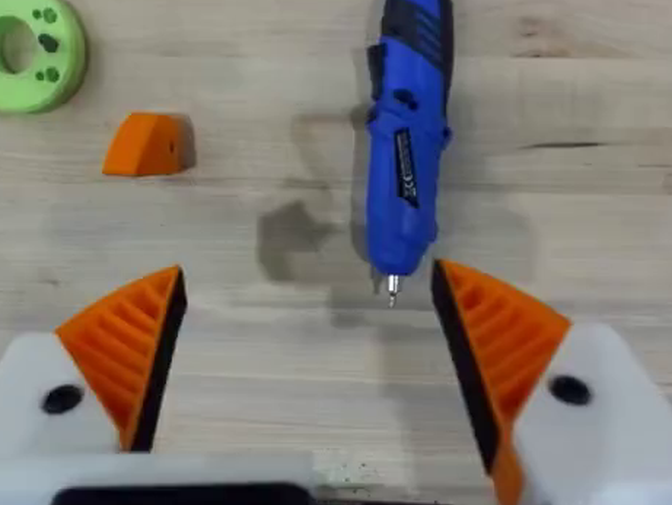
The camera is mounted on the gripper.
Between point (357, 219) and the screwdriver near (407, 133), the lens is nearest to the screwdriver near (407, 133).
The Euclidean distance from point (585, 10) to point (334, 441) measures 36 cm.
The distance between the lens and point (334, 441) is 42 cm.
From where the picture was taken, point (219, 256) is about 39 cm away.
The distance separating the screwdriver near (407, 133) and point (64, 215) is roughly 26 cm.
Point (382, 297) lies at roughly 40 cm from the camera.
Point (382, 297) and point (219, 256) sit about 12 cm from each other.
